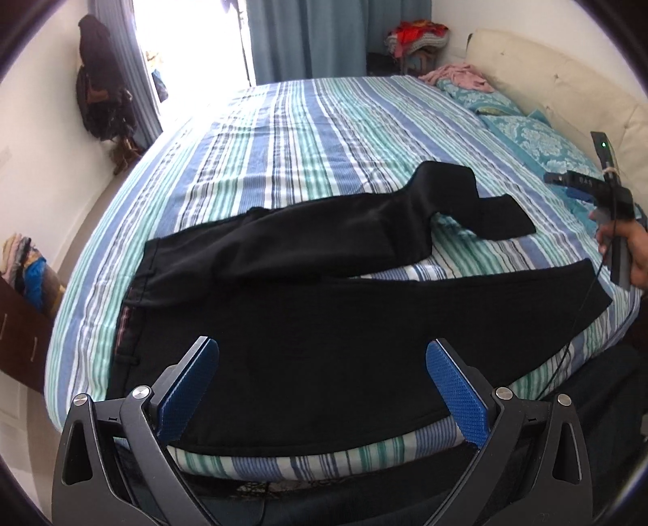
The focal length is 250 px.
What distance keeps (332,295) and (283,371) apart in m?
0.114

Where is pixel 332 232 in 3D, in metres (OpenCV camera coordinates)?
(0.019, -0.057, 0.396)

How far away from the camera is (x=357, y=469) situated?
0.211 metres

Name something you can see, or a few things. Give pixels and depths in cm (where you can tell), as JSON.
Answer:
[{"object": "striped bed", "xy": [324, 134], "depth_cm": 68.3}, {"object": "cream headboard", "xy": [559, 89]}]

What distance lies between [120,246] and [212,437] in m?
0.472

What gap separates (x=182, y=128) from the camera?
88.8cm

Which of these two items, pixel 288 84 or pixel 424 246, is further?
pixel 288 84

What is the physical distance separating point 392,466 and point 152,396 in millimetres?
282

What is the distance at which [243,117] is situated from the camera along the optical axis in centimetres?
84.9

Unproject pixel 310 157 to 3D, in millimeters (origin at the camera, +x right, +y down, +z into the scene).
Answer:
(-26, -279, 589)

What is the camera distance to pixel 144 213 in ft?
1.656

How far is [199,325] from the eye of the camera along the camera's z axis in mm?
301

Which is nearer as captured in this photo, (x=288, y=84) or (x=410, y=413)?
(x=410, y=413)

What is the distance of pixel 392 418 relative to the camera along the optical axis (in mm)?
228

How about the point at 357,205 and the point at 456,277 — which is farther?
the point at 357,205

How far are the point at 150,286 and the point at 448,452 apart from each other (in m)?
0.495

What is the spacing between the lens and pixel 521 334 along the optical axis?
26.5cm

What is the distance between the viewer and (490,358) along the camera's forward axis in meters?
0.254
